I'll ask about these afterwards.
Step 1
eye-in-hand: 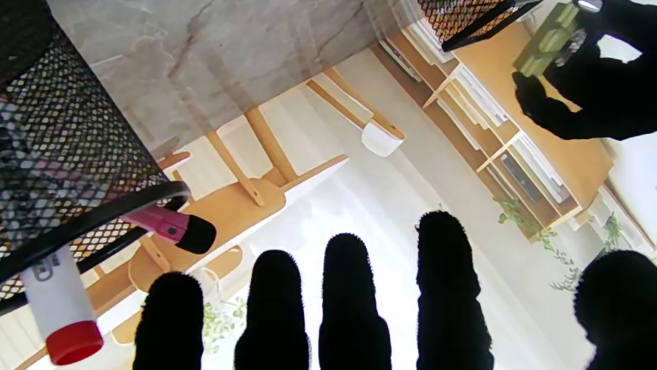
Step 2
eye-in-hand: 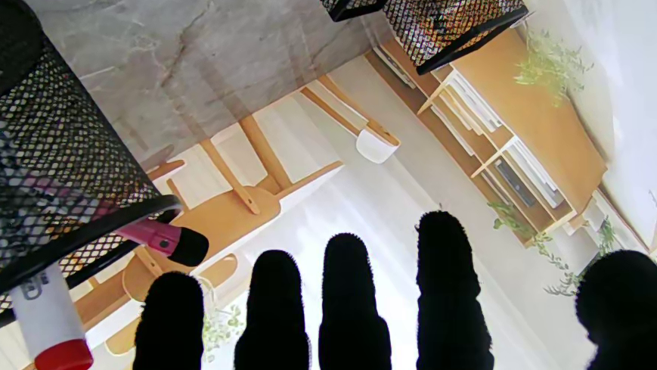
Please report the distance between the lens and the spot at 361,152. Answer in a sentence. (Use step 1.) The spot at 361,152 sits about 51.2 centimetres away.
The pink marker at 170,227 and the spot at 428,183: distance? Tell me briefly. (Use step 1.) Estimated: 37.4 centimetres.
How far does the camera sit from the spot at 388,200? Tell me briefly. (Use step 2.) About 49.7 centimetres from the camera.
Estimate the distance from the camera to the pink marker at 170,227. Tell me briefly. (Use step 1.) Estimated at 19.0 centimetres.
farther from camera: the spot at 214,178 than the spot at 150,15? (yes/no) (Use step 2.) yes
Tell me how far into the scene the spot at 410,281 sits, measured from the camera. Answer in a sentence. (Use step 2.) I'd say 46.2 centimetres.
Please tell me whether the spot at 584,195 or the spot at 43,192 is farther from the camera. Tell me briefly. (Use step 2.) Probably the spot at 584,195.
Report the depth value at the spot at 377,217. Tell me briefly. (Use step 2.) Roughly 48.6 centimetres from the viewpoint.
